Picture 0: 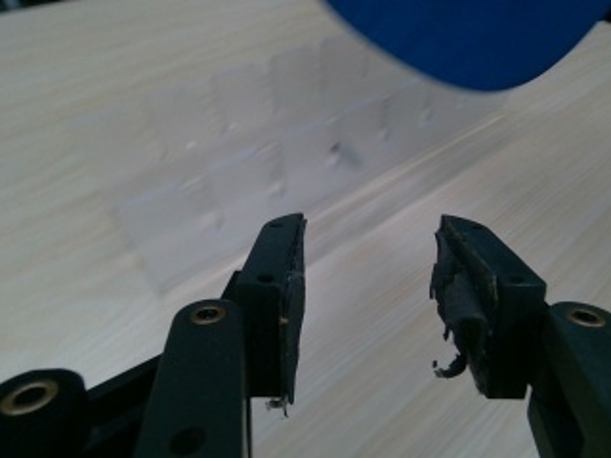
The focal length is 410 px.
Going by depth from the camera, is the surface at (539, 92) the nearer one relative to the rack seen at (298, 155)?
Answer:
Nope.
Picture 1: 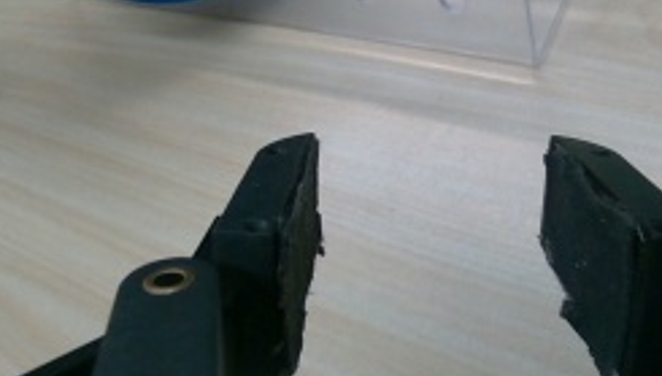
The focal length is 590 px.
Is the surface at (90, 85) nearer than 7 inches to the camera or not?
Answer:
Nope.
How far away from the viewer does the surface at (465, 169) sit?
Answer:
8.2 inches.
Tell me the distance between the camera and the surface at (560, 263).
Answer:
3.8 inches.
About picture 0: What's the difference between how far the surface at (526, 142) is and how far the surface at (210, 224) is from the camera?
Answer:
3.9 inches.
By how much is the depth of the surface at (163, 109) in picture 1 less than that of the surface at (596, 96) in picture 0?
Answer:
2.4 inches.
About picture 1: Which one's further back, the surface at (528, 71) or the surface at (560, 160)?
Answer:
The surface at (528, 71).
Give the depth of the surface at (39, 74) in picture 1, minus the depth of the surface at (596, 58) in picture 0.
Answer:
-2.0 inches.
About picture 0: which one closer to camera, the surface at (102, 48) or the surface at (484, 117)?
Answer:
The surface at (484, 117).
